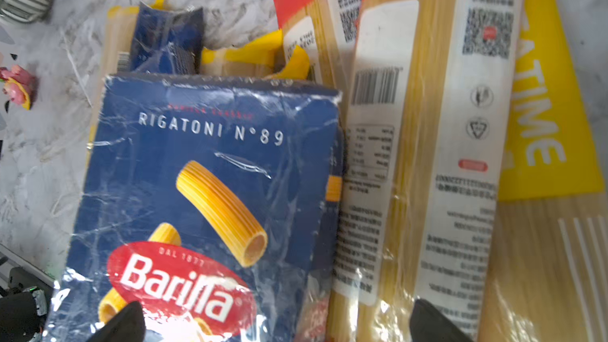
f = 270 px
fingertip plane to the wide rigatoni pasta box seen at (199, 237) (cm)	4.5
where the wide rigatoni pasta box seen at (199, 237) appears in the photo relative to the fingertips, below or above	above
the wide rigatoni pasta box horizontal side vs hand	left
